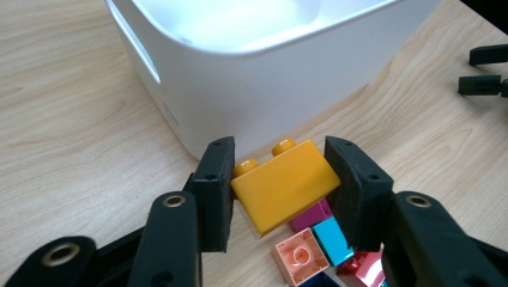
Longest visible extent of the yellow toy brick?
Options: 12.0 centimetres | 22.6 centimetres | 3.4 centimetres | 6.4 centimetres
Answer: 3.4 centimetres
